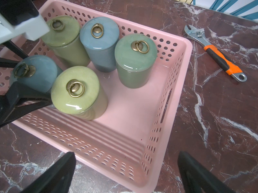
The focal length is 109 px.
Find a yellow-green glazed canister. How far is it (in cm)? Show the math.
Location: (78, 93)
Endpoints: (73, 115), (88, 68)
Size in pixels = sqrt((88 - 73)**2 + (115 - 68)**2) = 49 px
True size ~ 7.7 cm
Depth = focal length * true size / size in pixels = 109 * 7.7 / 49 = 17.1 cm
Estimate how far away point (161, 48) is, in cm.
24.9
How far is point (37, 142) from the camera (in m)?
0.24
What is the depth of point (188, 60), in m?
0.20
